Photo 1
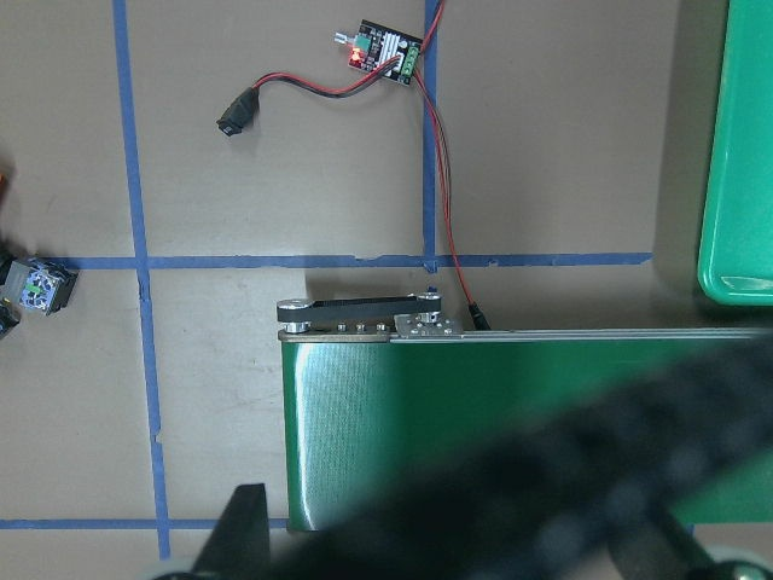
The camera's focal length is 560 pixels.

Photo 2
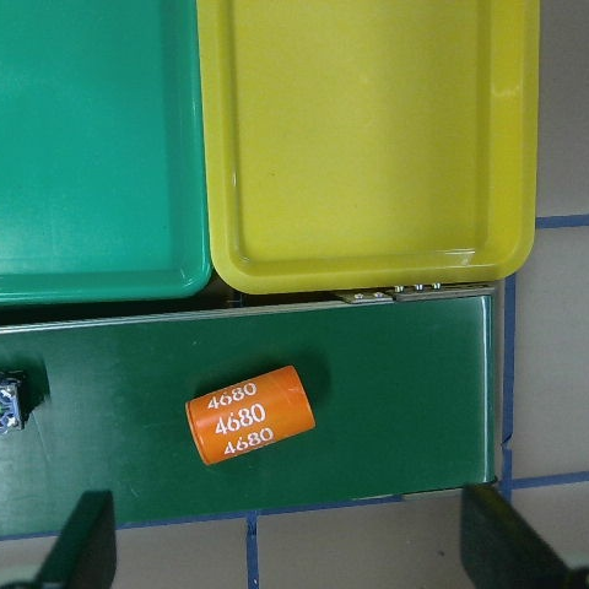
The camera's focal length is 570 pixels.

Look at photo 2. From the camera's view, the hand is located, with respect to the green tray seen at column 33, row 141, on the right.
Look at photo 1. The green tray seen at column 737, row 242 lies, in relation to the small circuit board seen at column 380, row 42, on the right side of it in the image.
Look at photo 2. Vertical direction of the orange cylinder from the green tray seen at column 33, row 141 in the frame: down
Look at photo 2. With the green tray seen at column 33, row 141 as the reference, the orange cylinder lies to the right in the picture.
